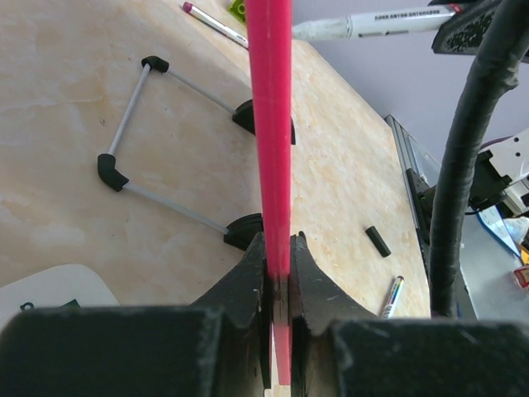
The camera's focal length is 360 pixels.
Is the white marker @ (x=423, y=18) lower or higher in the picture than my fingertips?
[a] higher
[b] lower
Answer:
a
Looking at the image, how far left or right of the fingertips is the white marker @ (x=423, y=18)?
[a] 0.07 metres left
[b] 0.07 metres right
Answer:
b
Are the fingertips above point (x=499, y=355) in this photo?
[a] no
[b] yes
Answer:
b
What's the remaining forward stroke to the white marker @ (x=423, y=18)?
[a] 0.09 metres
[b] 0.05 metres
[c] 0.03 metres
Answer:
a
